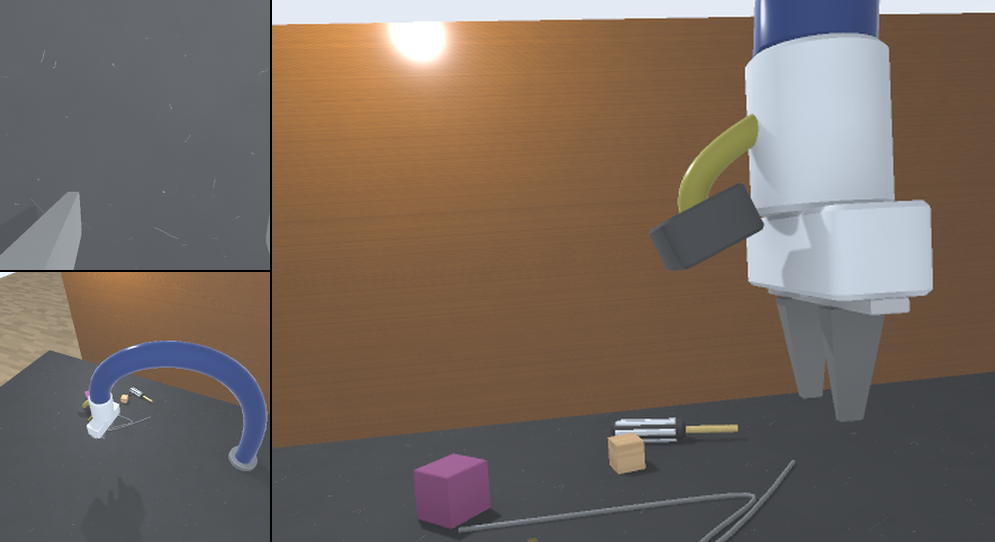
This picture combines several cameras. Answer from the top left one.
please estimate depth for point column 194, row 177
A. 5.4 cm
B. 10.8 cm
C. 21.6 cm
C

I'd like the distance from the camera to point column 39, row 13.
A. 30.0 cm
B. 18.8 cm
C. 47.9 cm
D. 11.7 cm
B

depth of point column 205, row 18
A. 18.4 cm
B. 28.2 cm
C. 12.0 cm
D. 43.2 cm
A

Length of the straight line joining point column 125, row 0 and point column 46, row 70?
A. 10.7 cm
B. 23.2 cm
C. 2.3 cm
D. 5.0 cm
D

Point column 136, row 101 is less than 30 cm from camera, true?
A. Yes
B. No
A

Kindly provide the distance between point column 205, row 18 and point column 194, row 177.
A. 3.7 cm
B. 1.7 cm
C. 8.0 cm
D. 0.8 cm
C

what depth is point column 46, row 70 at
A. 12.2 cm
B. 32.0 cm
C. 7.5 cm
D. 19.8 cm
D

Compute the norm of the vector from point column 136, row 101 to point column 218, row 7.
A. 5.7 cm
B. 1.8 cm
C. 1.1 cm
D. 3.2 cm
A

